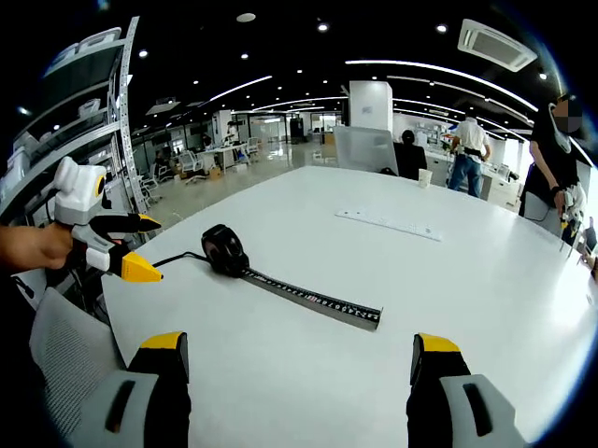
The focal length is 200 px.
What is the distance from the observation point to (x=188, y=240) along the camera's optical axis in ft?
1.530

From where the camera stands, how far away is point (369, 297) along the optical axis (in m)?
0.284

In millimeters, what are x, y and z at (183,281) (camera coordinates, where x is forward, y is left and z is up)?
(329, 227, -83)

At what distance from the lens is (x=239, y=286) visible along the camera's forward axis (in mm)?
320

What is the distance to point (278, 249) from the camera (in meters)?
0.407

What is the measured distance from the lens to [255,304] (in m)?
0.284

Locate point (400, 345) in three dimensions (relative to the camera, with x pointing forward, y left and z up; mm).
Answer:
(205, -129, -139)

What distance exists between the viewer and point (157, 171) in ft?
13.694

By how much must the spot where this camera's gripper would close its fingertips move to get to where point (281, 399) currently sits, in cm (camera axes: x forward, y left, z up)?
(3.5, 2.5, -11.3)

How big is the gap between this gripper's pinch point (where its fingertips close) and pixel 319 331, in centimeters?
13.1

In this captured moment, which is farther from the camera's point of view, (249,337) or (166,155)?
(166,155)

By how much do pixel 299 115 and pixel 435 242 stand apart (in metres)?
5.977

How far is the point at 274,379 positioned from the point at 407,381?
157 millimetres

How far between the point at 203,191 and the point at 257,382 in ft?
12.792

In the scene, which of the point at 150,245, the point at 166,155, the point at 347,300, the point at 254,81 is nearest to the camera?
the point at 347,300

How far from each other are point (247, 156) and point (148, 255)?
5091 mm

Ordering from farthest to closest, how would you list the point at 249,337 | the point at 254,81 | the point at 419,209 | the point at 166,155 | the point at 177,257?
the point at 166,155, the point at 254,81, the point at 419,209, the point at 177,257, the point at 249,337

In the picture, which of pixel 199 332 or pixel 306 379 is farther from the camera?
pixel 199 332

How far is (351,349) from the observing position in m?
0.212

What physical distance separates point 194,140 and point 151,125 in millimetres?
1597

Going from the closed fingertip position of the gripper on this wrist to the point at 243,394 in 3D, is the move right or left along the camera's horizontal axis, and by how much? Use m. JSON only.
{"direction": "left", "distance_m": 0.068}

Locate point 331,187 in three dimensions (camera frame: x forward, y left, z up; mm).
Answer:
(758, -120, 203)

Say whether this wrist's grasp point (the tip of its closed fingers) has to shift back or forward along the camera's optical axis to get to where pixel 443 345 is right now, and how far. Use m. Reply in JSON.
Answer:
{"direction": "back", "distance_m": 0.053}

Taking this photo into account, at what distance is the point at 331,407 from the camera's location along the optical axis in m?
0.150

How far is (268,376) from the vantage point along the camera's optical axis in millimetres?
186

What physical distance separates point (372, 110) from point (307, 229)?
6.088m

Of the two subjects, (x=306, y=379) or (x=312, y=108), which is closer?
(x=306, y=379)
